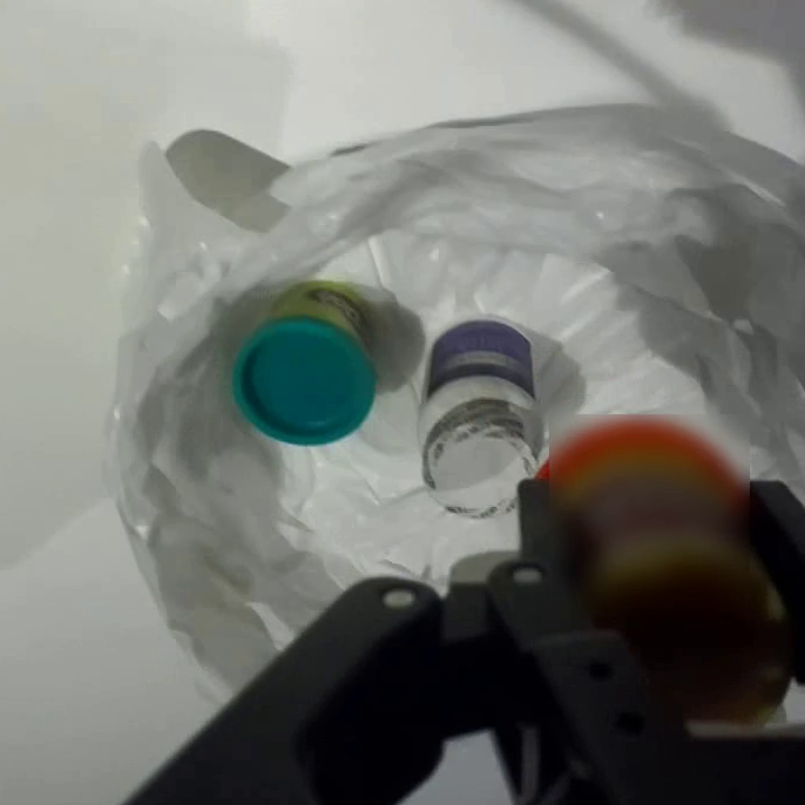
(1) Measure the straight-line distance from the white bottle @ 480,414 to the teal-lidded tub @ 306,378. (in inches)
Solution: My estimate is 2.6 inches.
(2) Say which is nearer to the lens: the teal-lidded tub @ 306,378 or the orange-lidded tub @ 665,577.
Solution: The orange-lidded tub, by the look of it.
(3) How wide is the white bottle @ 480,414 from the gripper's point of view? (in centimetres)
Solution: I'd estimate 4.2 centimetres.
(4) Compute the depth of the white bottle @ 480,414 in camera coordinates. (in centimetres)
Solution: I'd say 28.8 centimetres.
